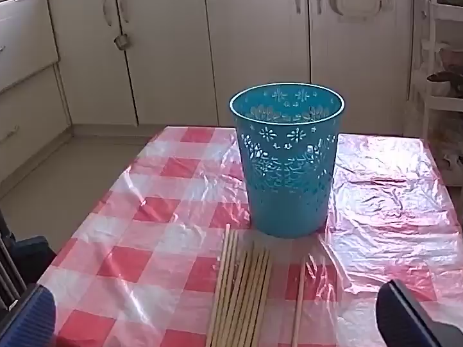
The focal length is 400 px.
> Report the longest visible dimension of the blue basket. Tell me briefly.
Somewhere around 7.7 inches.
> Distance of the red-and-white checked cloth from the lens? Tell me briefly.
Somewhere near 17.2 inches.
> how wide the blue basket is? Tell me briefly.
It measures about 4.3 inches.
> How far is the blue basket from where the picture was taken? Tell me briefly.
Maybe 15.4 inches.
